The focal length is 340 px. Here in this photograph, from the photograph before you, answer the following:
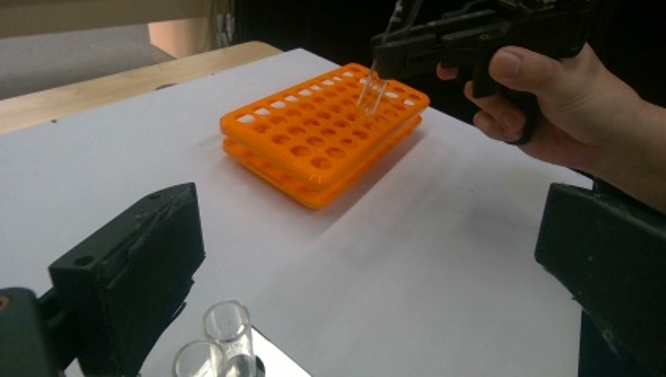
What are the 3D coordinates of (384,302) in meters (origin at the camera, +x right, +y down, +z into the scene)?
(0.038, 0.085, 0.255)

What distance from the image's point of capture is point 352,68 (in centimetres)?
46.3

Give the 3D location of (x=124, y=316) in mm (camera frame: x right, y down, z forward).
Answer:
(-37, 23, 61)

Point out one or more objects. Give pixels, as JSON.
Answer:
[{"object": "tube", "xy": [373, 93]}]

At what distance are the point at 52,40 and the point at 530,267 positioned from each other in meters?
2.495

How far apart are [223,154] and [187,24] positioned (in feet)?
5.769

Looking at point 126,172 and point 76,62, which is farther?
point 76,62

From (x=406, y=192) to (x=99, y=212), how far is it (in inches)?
10.92

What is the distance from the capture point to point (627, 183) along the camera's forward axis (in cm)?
26.9

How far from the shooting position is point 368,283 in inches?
10.44

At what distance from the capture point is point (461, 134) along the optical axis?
0.478 meters

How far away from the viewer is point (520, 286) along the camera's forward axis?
290mm

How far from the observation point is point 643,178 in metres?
0.261

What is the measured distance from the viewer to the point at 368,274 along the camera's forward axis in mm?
272

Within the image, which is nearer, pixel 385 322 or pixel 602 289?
pixel 602 289

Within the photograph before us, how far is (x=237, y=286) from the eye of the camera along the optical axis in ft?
0.798

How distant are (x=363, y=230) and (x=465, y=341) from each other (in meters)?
0.118

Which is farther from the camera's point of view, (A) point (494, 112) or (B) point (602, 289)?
(A) point (494, 112)
